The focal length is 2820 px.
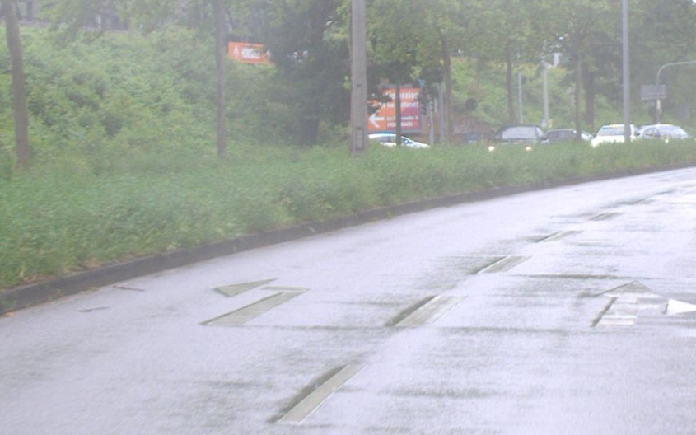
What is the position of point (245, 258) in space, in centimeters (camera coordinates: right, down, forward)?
(-96, 38, 2675)

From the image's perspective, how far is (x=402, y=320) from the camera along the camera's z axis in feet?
62.3

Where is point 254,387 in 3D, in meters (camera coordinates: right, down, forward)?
(-0.48, 0.88, 14.75)

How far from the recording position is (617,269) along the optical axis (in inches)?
665

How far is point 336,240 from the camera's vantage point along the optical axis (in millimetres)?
30096

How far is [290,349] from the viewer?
17.2m

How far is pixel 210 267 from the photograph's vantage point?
25.2 m

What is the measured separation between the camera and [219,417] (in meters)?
13.5

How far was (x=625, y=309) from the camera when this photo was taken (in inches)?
781

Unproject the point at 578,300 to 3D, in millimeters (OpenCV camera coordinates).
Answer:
(1374, 491, 16786)

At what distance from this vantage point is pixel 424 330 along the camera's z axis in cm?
1814

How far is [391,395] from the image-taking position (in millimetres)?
14741
